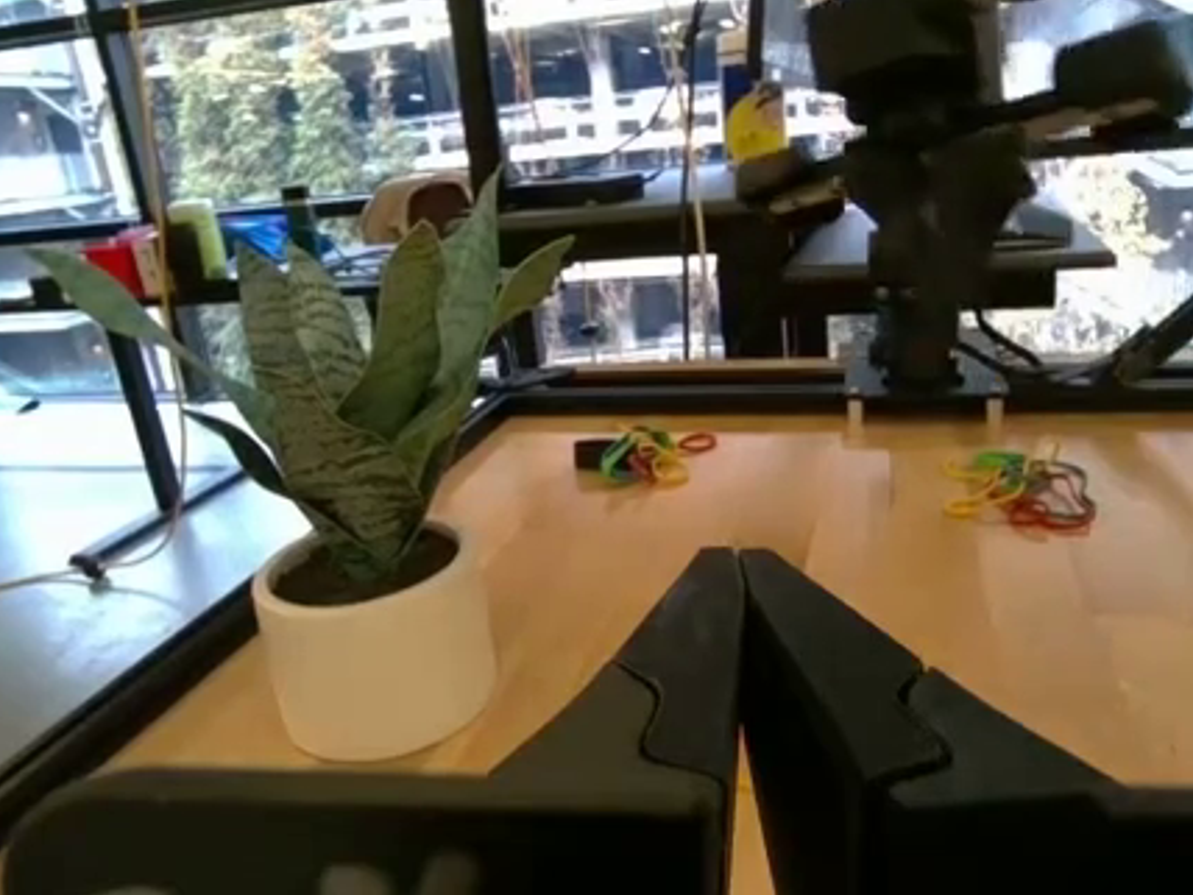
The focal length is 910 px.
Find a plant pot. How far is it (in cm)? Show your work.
Position in the image: (383, 662)
Edges: (269, 660), (489, 623)
Apparent size = sqrt((489 - 269)^2 + (660 - 623)^2) = 223 px
Real size: about 9.4 cm
Depth = focal length * real size / apparent size = 910 * 9.4 / 223 = 38.4 cm
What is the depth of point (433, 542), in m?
0.425
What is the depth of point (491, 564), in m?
0.548
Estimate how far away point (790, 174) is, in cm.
42.4
